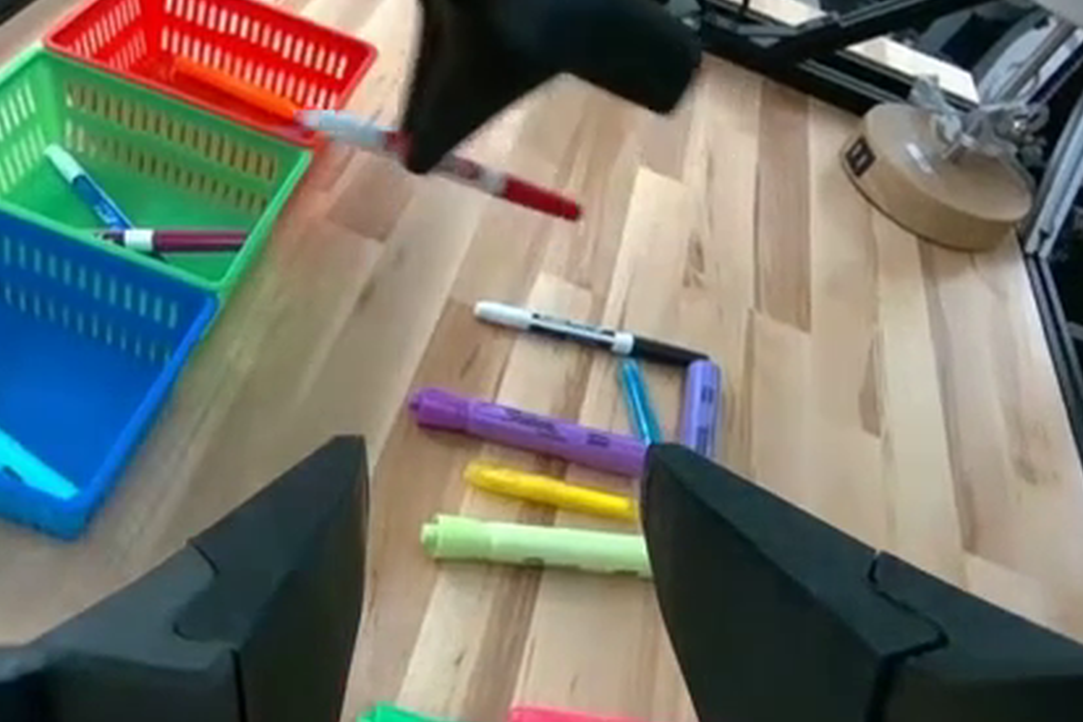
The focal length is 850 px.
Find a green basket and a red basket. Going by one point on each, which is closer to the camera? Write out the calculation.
Green basket: at (197, 173), depth ≈ 45.4 cm
Red basket: at (163, 17), depth ≈ 52.0 cm
Depths: 45.4 < 52.0
Closer: green basket
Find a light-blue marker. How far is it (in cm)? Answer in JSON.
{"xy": [644, 422], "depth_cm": 44.4}
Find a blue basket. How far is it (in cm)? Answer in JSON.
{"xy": [53, 330], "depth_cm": 39.0}
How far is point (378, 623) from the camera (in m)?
0.35
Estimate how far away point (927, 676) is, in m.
0.06
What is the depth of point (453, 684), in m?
0.34
